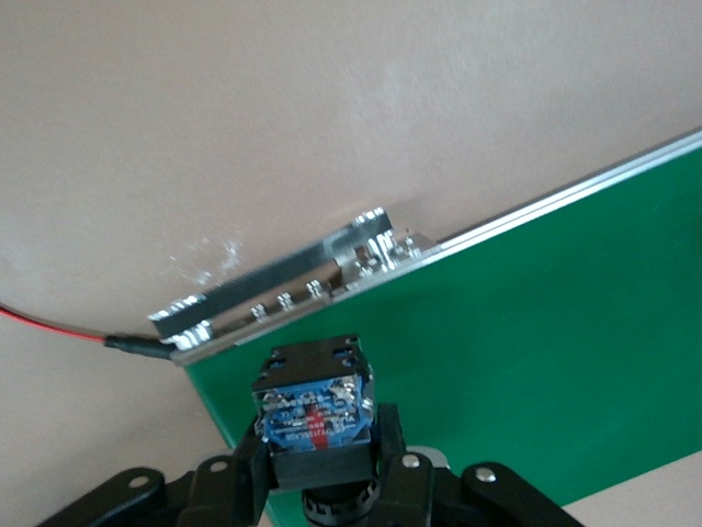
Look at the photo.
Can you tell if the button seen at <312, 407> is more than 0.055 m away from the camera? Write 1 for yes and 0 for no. 1
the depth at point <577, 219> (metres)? 0.189 m
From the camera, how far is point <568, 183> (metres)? 0.258 m
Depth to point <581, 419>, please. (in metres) 0.207 m
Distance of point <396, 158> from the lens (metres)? 0.249 m
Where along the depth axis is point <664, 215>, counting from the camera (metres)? 0.190 m
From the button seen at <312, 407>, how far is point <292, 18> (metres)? 0.210 m
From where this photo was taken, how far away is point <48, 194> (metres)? 0.243 m
